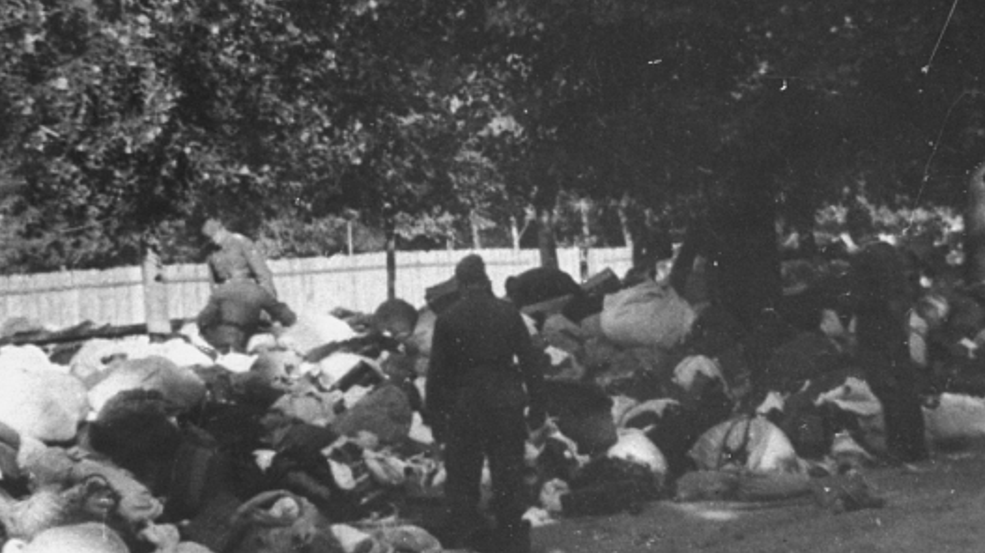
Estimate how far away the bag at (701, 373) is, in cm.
1078.1
